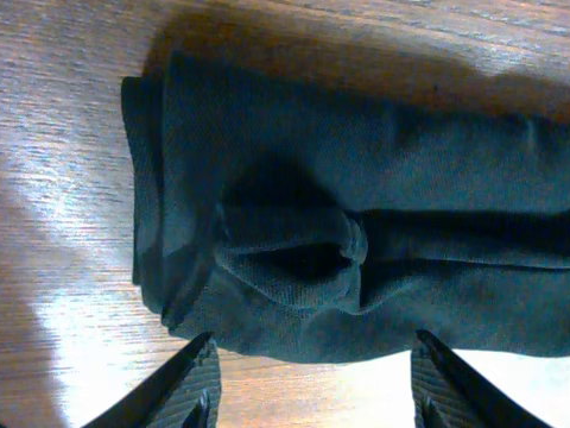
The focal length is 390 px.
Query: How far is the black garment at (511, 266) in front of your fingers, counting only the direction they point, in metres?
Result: 0.043 metres.
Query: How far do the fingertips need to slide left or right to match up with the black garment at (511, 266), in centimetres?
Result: Right: 6.9 centimetres.
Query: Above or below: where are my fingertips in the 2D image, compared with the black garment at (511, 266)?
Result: Below.
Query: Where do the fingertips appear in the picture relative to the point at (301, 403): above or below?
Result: Above.
